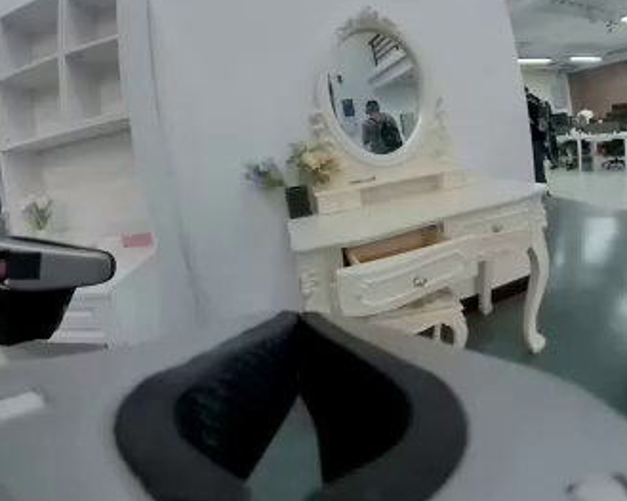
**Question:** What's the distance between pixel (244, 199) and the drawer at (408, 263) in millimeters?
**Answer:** Around 787 mm.

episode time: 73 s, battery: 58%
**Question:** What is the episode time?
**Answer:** The episode time is 73 s.

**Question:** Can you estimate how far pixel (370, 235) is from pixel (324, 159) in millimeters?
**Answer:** Around 408 mm.

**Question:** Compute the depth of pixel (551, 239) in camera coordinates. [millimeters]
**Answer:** Around 2165 mm.

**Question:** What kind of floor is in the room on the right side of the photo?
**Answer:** A smooth, shiny, dark greenish floor

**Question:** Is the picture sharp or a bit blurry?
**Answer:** It is a bit blurry, with soft detail throughout.

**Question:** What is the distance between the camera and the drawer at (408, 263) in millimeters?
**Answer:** Around 721 mm.

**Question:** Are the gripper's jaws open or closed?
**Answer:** The gripper looks closed, with its finger tips touching.

